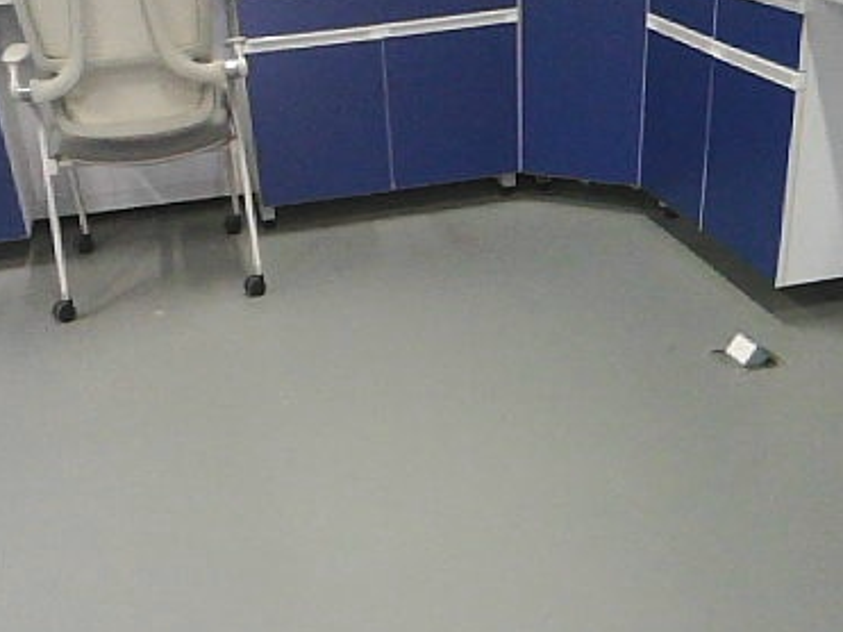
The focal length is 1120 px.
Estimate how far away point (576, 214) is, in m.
3.071
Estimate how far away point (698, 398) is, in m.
2.142
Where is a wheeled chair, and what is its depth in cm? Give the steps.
Position in the image: (132, 67)
Edges: (39, 137), (244, 108)
Size in pixels = sqrt((244 - 39)^2 + (137 - 108)^2) = 207 px
Actual size ≈ 48.9 cm
Distance = focal length * actual size / size in pixels = 1120 * 48.9 / 207 = 264.6 cm
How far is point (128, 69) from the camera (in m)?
2.515
